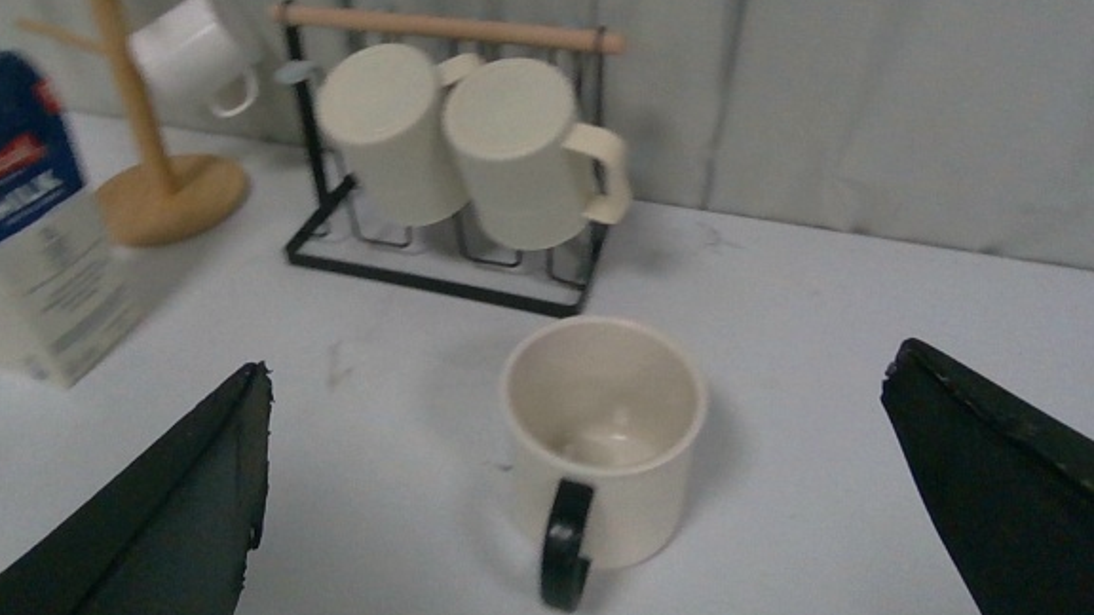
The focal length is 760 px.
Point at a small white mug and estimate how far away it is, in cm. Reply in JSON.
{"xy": [606, 401], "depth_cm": 41.8}
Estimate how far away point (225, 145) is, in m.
0.721
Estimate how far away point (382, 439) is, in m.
0.433
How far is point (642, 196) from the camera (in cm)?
60.9
